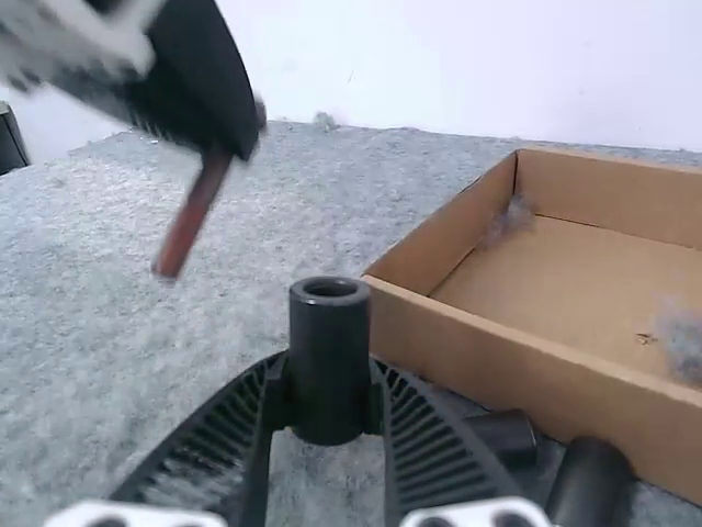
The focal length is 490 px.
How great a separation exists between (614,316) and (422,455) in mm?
169

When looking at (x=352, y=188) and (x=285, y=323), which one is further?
(x=352, y=188)

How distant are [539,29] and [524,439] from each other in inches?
12.80

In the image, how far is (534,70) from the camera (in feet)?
1.28

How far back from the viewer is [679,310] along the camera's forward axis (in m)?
0.22

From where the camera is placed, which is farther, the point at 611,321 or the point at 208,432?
the point at 611,321

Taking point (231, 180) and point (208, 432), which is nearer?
point (208, 432)

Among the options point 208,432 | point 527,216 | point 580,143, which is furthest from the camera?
point 580,143

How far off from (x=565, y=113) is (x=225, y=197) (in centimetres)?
28.0

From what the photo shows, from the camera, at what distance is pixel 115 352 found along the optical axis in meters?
0.25

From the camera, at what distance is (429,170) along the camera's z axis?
39.1 cm

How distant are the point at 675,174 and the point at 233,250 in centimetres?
25.2

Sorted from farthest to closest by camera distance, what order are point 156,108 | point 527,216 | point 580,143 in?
point 580,143
point 527,216
point 156,108

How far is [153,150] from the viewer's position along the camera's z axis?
1.750 ft

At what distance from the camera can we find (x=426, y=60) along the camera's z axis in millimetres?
436

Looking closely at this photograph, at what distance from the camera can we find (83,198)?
1.437 feet

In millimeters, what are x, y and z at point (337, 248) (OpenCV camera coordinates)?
(-15, -10, 308)

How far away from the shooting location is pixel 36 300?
0.30 metres

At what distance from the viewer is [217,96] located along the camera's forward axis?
0.13 meters

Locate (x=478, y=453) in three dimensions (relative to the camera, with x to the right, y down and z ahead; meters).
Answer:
(0.020, 0.033, 0.086)

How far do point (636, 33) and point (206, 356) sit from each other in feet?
1.15

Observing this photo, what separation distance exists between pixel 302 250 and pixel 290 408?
7.87 inches

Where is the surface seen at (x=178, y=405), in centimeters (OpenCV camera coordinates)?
(-7.9, 6.1, 21.4)
